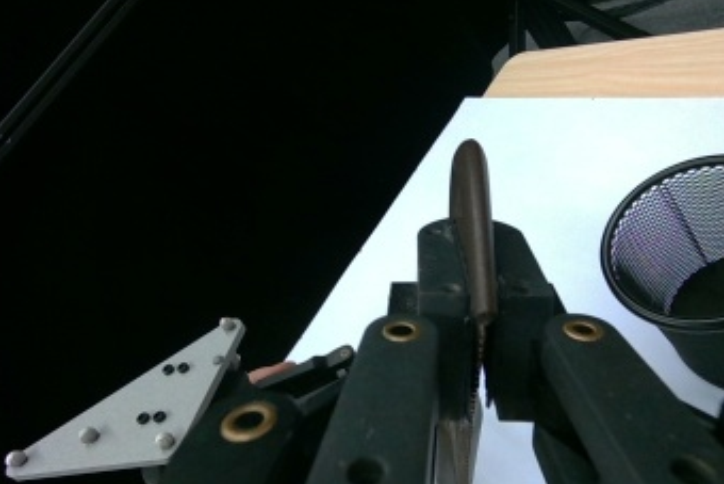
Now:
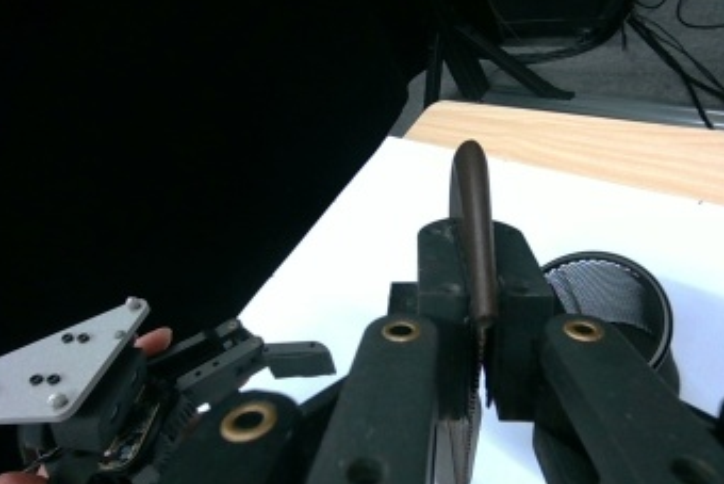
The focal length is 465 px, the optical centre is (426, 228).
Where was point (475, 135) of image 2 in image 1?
[560, 80]
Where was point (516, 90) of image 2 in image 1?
hidden
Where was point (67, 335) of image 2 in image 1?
moved
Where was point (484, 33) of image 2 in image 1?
out of view
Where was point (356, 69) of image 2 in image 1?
[437, 52]
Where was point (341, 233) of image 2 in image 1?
[425, 201]
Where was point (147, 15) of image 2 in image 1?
[239, 29]
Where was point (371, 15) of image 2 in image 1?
out of view
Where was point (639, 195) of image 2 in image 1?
out of view
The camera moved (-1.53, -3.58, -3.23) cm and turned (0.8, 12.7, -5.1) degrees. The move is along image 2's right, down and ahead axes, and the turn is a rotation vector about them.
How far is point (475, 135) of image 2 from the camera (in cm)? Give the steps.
Match in image 1: (560, 80)
Lens distortion: small
With the camera's turn undone = (560, 80) rotated by (-0.8, -12.7, 5.1) degrees = (465, 100)
Disparity in y = 100 - 135 = -35 px
Pixels from centre = 100 - 228 = -128 px
Depth = (focal length * move down - pixels from centre * move ahead) / disparity = (465 * (-3.58) - (-128) * (-3.23)) / (-35) = (-1664.7 - 413.44) / (-35) = -2078.14 / (-35) = 59.4 cm
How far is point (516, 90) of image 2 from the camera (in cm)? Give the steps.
Match in image 1: hidden, so can't triangulate
Estimated depth: about 162.5 cm
